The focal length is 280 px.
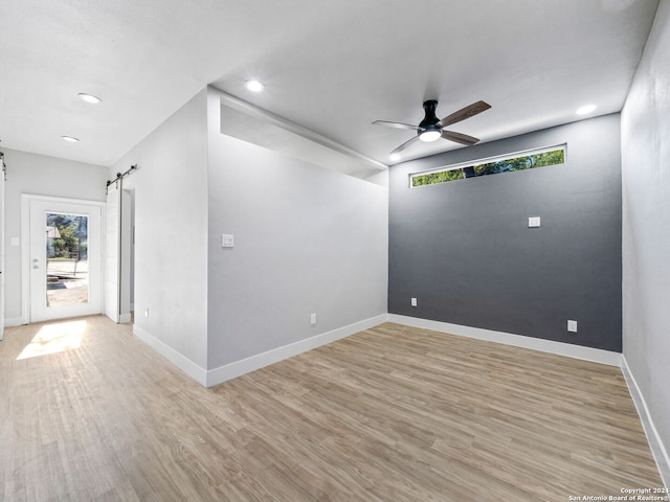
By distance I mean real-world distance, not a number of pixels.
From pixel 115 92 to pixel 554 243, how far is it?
515cm

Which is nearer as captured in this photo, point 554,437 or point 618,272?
point 554,437

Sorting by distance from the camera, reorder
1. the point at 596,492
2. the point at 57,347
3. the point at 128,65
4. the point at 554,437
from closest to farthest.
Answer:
the point at 596,492
the point at 554,437
the point at 128,65
the point at 57,347

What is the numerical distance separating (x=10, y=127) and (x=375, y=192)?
496 cm

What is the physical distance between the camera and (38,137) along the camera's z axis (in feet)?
12.8

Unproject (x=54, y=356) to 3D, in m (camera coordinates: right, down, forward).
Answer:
(-3.25, 1.22, 3.27)

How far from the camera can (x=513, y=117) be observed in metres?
3.26

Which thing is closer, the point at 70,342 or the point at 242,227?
the point at 242,227

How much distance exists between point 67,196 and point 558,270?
7.58 m

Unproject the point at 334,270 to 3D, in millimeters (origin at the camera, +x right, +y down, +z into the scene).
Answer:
(-8, 278, 4039)

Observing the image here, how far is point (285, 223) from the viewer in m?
3.33

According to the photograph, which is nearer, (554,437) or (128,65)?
(554,437)

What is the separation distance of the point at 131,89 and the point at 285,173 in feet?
5.36

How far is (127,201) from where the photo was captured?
486 cm

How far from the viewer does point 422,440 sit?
1891 millimetres

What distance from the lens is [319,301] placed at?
3.80 meters

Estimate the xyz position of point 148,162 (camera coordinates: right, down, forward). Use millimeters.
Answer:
(-2481, -1174, 3740)

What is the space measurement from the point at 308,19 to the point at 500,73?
1729 millimetres

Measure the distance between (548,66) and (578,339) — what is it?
299 cm

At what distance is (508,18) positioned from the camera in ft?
6.12

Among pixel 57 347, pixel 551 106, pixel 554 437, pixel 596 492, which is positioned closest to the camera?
pixel 596 492

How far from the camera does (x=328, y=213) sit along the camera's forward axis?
3.92 m

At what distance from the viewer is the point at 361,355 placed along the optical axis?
346 cm
